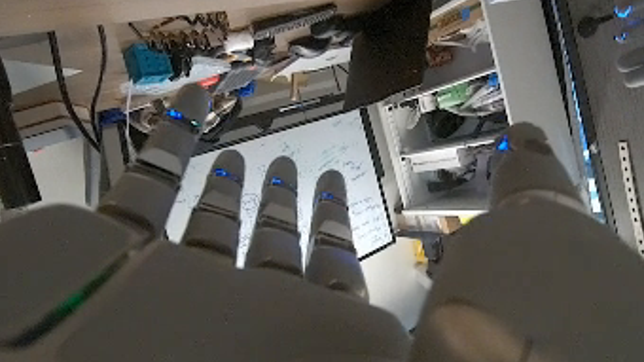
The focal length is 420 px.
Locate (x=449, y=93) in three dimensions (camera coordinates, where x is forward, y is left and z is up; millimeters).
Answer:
(2197, -699, 438)

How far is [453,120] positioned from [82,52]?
2.009 metres

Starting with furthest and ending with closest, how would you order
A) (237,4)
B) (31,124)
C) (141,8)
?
(31,124) > (237,4) > (141,8)

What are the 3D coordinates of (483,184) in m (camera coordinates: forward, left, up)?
(2.296, -0.925, -0.018)

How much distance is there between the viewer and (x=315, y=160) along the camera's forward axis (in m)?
2.331

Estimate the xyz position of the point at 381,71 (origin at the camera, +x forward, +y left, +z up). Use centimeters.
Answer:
(86.3, -12.8, 21.4)

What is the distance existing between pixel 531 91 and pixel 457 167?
24.29 inches

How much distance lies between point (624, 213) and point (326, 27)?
74.91 inches

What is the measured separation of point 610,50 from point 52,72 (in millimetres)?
2121

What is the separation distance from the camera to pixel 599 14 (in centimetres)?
180.0

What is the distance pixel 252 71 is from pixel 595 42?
167.3 cm

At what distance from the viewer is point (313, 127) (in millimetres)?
2348

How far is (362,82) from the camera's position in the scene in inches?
36.50

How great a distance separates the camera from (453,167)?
241.6cm

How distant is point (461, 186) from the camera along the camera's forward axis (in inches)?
96.96

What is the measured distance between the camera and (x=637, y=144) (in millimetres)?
1836

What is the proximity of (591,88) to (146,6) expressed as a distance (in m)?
2.113

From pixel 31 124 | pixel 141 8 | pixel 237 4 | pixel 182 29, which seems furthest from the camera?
pixel 31 124

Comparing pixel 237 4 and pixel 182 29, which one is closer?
pixel 237 4

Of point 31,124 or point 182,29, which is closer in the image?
point 182,29

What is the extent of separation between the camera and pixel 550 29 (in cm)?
197.9

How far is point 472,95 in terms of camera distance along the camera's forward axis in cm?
207.2
